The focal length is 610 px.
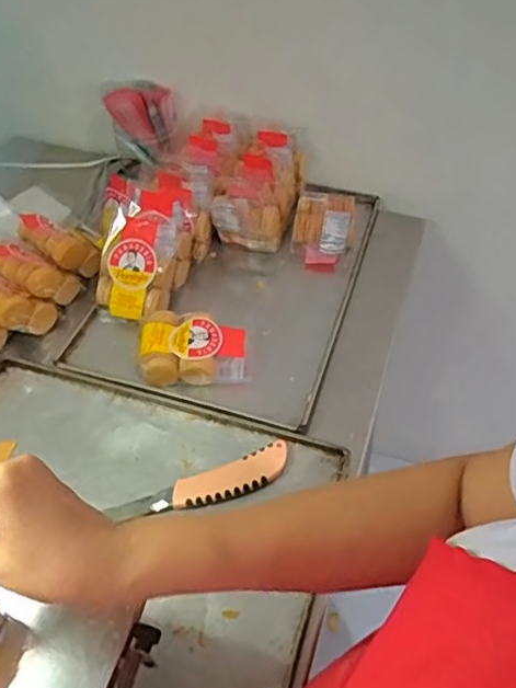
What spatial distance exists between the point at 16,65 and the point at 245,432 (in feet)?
2.406

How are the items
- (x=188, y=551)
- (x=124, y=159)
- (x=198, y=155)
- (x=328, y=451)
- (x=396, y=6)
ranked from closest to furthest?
(x=188, y=551), (x=396, y=6), (x=328, y=451), (x=198, y=155), (x=124, y=159)

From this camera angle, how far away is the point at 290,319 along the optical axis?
82.4 cm

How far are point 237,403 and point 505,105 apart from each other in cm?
45.4

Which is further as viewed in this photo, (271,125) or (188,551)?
(271,125)

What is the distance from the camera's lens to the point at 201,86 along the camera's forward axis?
2.958ft

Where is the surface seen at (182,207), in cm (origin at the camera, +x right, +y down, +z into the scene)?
(-9.9, -18.0, 79.5)

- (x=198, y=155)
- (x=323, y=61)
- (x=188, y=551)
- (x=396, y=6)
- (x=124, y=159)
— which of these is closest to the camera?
(x=188, y=551)

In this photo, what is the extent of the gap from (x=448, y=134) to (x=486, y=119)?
2.44 inches

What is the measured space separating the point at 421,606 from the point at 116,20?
888mm

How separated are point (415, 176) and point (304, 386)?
0.366m

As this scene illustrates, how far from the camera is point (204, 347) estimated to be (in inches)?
28.48

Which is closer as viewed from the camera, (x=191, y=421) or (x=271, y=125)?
(x=191, y=421)

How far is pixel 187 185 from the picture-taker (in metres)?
0.795

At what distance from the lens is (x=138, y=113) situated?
2.776ft

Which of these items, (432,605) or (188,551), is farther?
(188,551)

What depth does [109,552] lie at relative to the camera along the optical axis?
1.120 ft

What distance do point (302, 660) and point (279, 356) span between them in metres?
0.322

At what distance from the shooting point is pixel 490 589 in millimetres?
255

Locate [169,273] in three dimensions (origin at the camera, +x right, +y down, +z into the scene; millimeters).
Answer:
(-113, -91, 780)

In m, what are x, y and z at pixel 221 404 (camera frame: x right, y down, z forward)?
(-0.042, 0.070, 0.730)

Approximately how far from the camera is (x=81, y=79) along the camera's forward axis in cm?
98.3

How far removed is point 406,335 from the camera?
1.006m
